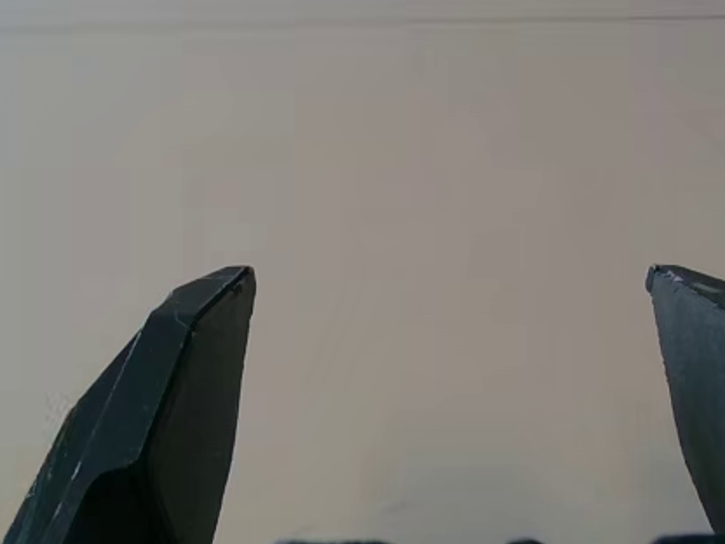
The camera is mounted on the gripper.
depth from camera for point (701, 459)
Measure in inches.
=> Close to 3.9 in.
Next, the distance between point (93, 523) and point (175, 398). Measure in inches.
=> About 0.7 in apart.
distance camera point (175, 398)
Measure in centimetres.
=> About 8.8 cm from the camera.
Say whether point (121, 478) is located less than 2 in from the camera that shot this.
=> No.
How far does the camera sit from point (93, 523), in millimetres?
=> About 75 mm.
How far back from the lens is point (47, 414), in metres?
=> I'd say 0.221 m.
